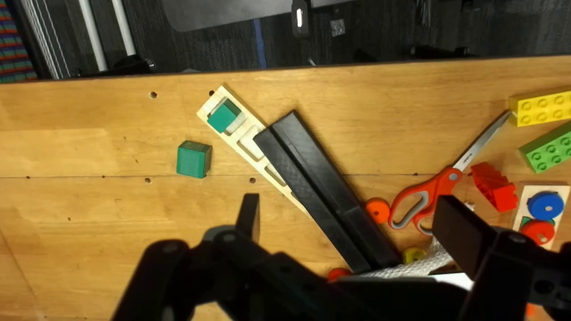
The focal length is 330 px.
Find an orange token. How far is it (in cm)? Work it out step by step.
Location: (378, 211)
Opposite edges: (371, 198), (387, 221)
Span in the image = √((387 − 371)² + (221 − 198)²) = 28 px
True span ≈ 4.0 cm
Depth = focal length × true span / span in the image = 330 × 4.0 / 28 = 47.1 cm
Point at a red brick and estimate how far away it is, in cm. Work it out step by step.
Location: (494, 187)
Opposite edges: (476, 164), (515, 208)
Span in the image = √((515 − 476)² + (208 − 164)²) = 59 px
True span ≈ 6.7 cm
Depth = focal length × true span / span in the image = 330 × 6.7 / 59 = 37.5 cm
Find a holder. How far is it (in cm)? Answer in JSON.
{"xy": [530, 191], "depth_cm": 41.2}
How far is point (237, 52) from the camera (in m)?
1.29
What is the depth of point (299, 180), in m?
0.43
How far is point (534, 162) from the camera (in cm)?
38.4
